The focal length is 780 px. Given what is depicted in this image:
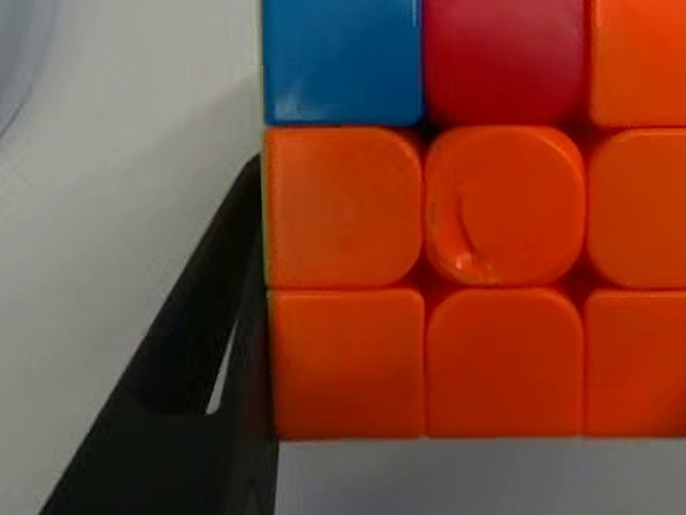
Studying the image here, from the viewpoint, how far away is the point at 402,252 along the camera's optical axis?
0.309 ft

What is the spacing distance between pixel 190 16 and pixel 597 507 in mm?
122

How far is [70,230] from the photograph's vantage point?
155mm

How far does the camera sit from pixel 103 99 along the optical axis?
0.150 metres

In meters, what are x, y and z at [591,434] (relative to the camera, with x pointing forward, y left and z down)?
(0.097, -0.031, 0.022)

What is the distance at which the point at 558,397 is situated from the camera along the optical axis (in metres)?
0.096

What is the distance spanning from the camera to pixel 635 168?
0.292ft

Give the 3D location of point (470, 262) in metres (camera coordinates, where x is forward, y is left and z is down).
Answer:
(0.093, -0.016, 0.001)

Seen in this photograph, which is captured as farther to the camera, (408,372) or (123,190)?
(123,190)

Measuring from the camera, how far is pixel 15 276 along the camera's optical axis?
15.7 cm

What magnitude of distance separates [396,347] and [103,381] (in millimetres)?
82

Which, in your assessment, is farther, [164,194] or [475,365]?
[164,194]

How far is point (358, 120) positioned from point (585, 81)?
27 mm

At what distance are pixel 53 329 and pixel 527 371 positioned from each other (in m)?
0.100

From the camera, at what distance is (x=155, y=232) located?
153mm

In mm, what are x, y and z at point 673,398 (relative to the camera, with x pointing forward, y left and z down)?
(94, -41, 18)

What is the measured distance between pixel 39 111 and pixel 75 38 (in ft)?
0.051

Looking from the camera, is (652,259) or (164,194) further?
(164,194)

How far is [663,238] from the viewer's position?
0.090 meters

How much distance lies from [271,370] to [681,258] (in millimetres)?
53

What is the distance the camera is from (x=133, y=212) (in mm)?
153
